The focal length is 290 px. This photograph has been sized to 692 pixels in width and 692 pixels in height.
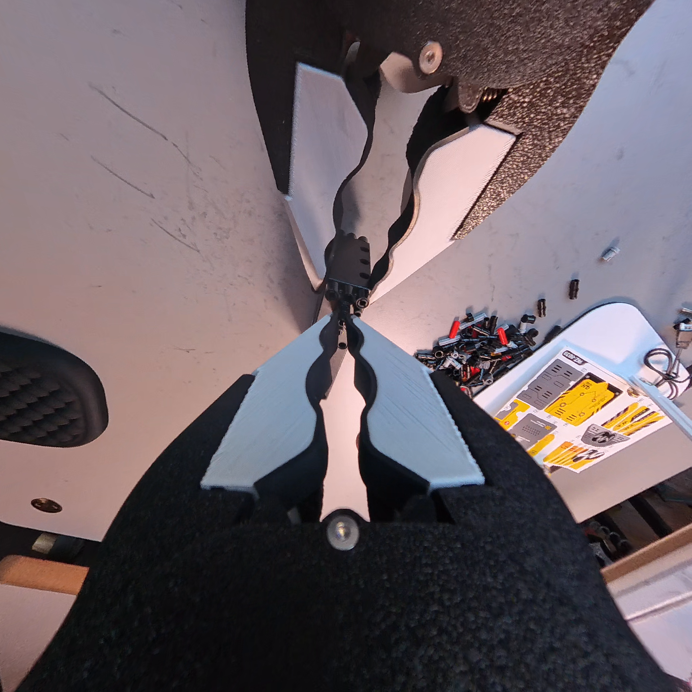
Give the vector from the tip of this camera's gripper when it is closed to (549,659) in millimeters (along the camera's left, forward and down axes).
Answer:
(-27, -114, 56)

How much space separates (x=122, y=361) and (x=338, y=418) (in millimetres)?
212

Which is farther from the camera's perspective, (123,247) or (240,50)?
(123,247)

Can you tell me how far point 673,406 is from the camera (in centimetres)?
23.5

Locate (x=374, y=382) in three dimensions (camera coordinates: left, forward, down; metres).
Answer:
(-0.009, 0.094, 0.012)

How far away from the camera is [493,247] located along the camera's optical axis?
0.216 m

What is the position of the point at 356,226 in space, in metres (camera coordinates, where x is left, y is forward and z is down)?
(-0.007, 0.206, -0.085)

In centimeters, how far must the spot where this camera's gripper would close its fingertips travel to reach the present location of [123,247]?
18.0

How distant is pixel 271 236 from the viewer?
0.209 metres

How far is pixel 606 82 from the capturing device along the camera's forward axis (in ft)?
0.545

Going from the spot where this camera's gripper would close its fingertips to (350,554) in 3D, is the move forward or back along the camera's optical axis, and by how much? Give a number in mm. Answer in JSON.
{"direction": "back", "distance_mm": 104}

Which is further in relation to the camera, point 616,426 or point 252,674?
point 616,426

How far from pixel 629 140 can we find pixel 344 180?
0.671 ft

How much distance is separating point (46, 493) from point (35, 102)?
44.0cm

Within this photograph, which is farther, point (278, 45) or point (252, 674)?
point (278, 45)

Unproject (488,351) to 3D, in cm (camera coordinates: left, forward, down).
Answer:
(-12.5, 25.6, 0.5)

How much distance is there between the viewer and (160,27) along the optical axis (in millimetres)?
150

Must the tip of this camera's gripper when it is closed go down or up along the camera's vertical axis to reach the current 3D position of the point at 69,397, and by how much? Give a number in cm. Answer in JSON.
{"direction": "down", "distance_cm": 6.1}

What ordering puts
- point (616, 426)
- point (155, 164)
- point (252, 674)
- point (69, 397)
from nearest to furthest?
point (252, 674) → point (155, 164) → point (69, 397) → point (616, 426)

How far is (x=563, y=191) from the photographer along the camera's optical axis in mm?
197

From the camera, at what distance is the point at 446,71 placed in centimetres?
7.5

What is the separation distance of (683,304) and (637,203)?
4.46 inches

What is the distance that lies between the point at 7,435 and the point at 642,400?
0.627 metres

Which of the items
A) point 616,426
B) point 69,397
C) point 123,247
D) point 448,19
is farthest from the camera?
point 616,426

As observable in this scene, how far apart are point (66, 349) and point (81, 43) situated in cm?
21.9

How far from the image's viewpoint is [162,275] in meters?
0.222

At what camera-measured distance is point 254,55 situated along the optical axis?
3.13 inches
